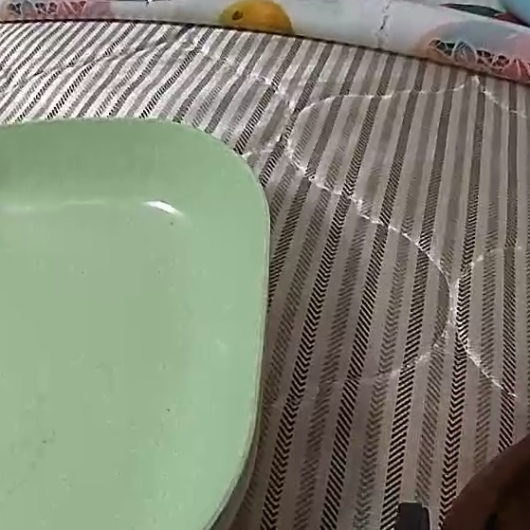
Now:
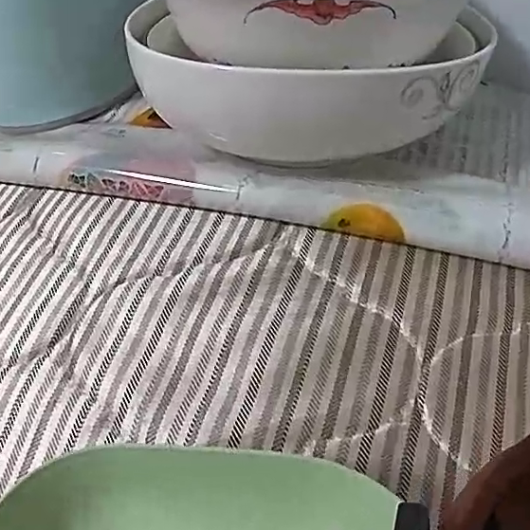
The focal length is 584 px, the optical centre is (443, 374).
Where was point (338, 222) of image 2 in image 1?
[233, 16]
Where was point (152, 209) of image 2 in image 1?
[75, 25]
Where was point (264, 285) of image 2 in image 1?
[161, 64]
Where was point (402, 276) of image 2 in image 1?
[286, 57]
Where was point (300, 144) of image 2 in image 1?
out of view
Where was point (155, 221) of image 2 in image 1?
[75, 33]
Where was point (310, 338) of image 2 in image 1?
[193, 94]
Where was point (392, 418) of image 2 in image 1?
[259, 146]
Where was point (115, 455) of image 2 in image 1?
out of view
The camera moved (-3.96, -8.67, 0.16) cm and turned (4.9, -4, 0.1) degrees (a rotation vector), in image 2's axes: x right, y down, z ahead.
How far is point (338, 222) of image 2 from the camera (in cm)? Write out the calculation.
Match in image 1: (233, 16)
Lens distortion: too large to triangulate
Depth by eye: about 25.3 cm
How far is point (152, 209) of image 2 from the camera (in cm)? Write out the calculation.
Match in image 1: (75, 25)
Lens distortion: too large to triangulate
Depth by eye: about 25.5 cm
